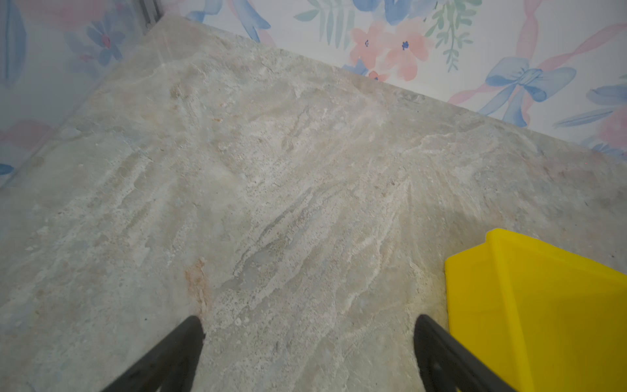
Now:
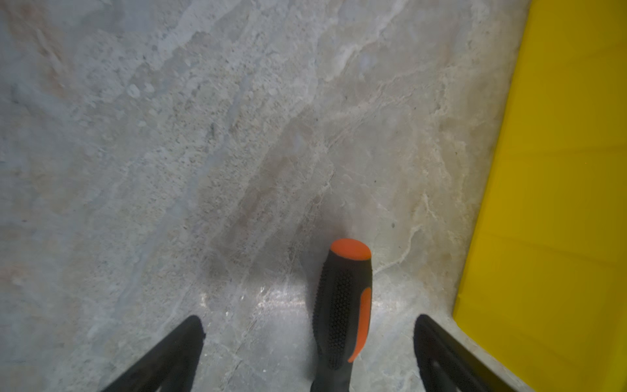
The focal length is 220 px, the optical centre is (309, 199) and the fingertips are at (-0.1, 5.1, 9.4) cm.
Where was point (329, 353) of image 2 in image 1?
out of view
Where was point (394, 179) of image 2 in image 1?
[389, 382]
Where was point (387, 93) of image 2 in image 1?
[376, 320]
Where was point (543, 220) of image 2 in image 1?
out of view
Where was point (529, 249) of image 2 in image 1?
out of view
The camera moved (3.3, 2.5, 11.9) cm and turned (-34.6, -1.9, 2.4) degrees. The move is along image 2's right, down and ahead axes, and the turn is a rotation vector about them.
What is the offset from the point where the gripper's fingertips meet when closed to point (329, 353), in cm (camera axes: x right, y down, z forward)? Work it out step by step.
In image 1: out of view, so can't triangulate
Estimated depth ≈ 11.9 cm
Right of the camera ≈ 1.1 cm
Down from the camera ≈ 7.8 cm
From the fingertips = (right, down, depth) − fingertips = (1.1, 7.8, 11.9) − (-0.1, 5.1, 9.4) = (1.2, 2.7, 2.5) cm
Between the fingers? no
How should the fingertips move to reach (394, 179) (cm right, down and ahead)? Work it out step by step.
In image 1: (389, 382)
Lens distortion: small, but non-square pixels can throw off triangulation
Estimated depth ≈ 13.9 cm
Right of the camera = (x − centre x) × depth ÷ focal length = (394 − 309) × 13.9 ÷ 220 = 5.4 cm
Down from the camera = (y − centre y) × depth ÷ focal length = (179 − 199) × 13.9 ÷ 220 = -1.3 cm
From the fingertips = (right, down, depth) − fingertips = (5.4, -1.3, 13.9) − (-0.1, 5.1, 9.4) = (5.5, -6.4, 4.5) cm
Between the fingers? no
